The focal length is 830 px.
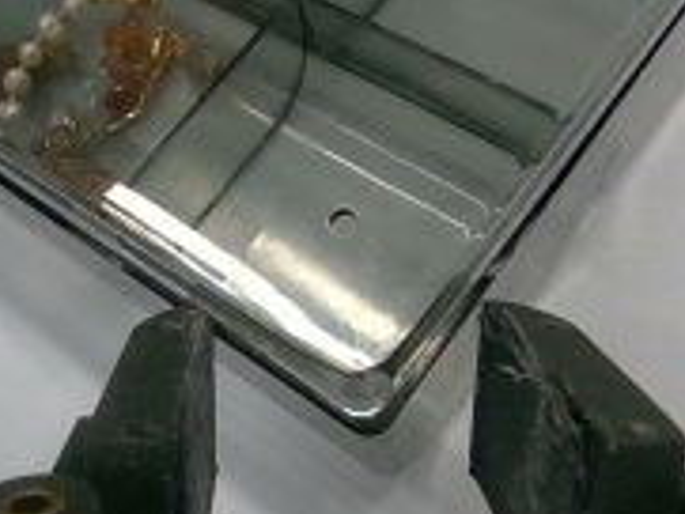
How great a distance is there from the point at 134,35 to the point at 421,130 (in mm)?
62

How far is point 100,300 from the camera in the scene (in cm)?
15.8

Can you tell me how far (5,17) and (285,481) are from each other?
0.365 ft

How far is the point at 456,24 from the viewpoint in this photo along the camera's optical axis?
174 mm

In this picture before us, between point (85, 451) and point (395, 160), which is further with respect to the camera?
point (395, 160)

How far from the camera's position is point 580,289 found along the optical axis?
0.15m

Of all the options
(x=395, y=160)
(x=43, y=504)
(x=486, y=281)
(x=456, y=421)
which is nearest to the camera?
(x=43, y=504)

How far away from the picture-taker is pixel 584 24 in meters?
0.17

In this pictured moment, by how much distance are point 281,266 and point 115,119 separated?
47 millimetres

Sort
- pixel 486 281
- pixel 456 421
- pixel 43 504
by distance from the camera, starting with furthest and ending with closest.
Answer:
pixel 456 421 → pixel 486 281 → pixel 43 504

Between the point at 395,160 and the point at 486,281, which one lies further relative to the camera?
the point at 395,160

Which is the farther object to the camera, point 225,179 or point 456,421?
point 225,179

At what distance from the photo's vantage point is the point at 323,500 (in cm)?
13.6

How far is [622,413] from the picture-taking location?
0.07 meters

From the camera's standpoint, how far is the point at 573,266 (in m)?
0.15

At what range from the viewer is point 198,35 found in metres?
0.17

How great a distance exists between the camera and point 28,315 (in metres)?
0.16

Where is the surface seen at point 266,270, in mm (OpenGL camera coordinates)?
(-14, -3, -154)

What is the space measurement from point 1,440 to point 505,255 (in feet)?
0.34

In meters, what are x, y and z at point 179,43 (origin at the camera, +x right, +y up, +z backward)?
(-0.034, 0.044, -0.172)

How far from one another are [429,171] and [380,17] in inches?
1.53

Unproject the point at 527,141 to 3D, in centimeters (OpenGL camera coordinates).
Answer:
(3.4, 2.1, -16.0)
